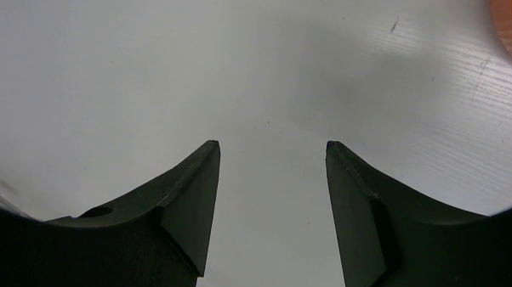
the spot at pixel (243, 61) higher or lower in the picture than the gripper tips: higher
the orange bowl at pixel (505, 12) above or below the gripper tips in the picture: above
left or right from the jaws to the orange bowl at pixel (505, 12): right
